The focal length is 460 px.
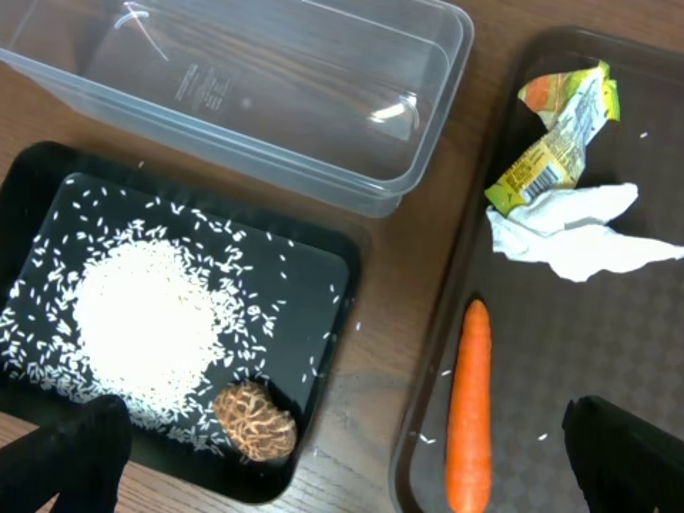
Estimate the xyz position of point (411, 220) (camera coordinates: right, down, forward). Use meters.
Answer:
(0.054, -0.028, 0.361)

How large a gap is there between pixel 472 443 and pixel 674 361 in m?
0.164

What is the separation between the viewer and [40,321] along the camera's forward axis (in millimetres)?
357

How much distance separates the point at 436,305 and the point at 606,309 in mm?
125

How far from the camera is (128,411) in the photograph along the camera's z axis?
340 mm

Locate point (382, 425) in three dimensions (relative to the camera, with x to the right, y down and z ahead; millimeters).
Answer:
(29, 121, 332)

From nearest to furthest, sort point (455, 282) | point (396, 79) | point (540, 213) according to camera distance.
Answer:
1. point (540, 213)
2. point (455, 282)
3. point (396, 79)

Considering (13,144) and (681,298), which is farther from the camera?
(13,144)

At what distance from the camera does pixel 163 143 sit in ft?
1.243

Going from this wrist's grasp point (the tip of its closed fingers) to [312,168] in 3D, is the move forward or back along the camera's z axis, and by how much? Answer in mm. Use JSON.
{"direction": "forward", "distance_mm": 180}

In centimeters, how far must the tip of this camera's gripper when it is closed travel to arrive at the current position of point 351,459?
25.8

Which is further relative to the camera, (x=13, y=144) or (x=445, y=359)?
(x=13, y=144)

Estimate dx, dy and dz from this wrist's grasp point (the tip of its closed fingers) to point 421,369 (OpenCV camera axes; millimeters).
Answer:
(57, 48, 240)

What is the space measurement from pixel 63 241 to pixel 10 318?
7.0 cm

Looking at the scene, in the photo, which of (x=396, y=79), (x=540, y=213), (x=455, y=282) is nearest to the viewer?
(x=540, y=213)

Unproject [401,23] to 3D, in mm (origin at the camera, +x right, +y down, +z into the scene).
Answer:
(40, -158, 311)

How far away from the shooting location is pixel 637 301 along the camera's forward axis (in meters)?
0.337

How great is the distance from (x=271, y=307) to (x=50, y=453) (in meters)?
0.279

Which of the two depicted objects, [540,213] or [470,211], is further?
[470,211]

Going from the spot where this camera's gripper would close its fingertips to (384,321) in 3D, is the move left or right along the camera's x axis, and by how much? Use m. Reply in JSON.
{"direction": "right", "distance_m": 0.031}

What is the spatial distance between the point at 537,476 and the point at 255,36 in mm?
410

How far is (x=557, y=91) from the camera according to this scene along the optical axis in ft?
1.092

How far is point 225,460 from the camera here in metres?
0.329

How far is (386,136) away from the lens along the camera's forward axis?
0.371 meters

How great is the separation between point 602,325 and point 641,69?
0.216 meters

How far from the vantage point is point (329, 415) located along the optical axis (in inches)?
13.20

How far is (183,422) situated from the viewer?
1.101 feet
